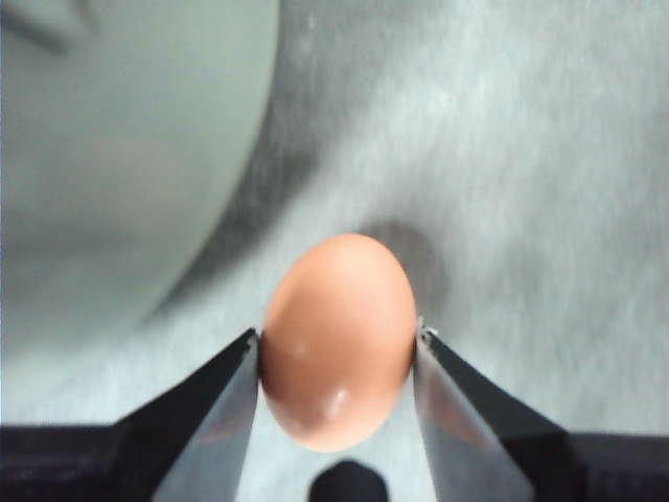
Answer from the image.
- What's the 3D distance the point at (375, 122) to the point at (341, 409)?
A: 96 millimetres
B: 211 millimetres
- A: 96 millimetres
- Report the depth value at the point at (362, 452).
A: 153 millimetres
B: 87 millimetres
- A: 153 millimetres
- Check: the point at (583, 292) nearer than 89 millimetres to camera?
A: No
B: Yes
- A: No
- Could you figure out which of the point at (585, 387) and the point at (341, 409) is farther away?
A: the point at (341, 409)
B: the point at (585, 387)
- B: the point at (585, 387)
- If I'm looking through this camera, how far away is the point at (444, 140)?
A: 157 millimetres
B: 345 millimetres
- A: 157 millimetres
